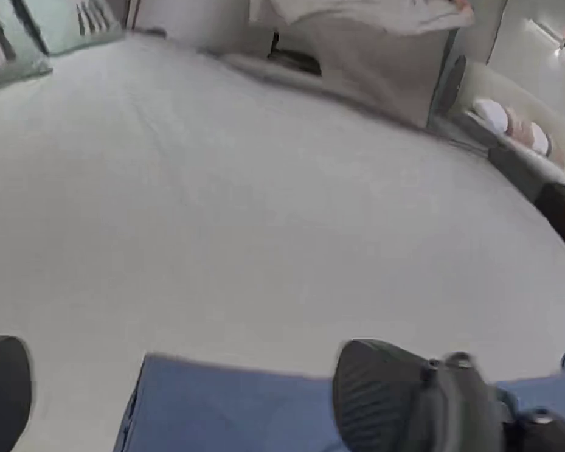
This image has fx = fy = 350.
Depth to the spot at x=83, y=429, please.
16.6 cm
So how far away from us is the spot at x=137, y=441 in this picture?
17.6 cm
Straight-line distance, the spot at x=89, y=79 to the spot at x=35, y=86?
12.4 cm
